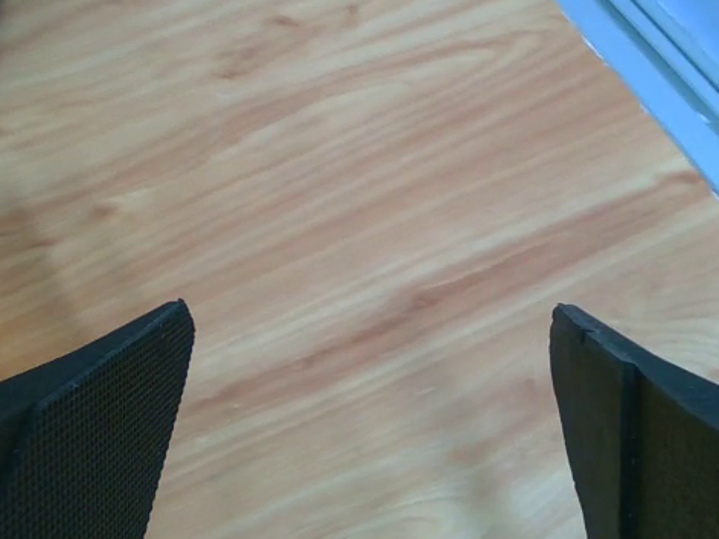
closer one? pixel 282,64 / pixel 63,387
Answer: pixel 63,387
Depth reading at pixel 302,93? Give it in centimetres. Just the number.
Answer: 33.6
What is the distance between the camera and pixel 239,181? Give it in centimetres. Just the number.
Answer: 31.8
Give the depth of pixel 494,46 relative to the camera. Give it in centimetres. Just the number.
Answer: 33.7
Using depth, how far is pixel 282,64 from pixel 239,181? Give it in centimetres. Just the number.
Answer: 7.3
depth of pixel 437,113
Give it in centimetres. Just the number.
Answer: 32.3
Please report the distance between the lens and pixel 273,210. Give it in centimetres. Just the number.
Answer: 31.0
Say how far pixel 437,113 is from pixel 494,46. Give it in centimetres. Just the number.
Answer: 5.2
